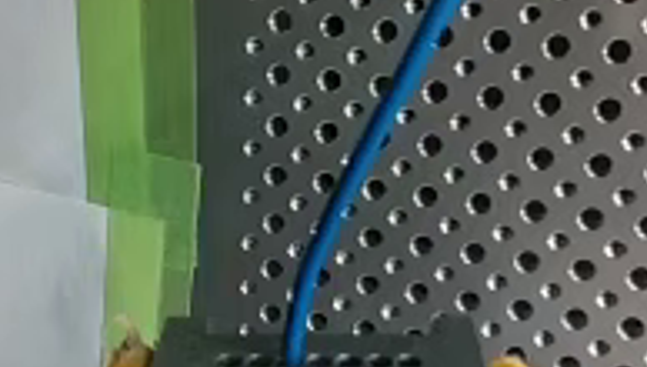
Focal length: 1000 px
Q: Less than 90 cm from the camera: is that where the surface at (211, 228) is?
A: No
B: Yes
A: B
Q: From this vantage point, how far off is the surface at (428, 305)?
A: 182.6 cm
B: 84.6 cm
C: 39.2 cm
A: C
Q: What's the range from the camera to the surface at (51, 158)?
A: 78.5 cm
B: 272.1 cm
C: 42.2 cm
D: 146.2 cm
A: C
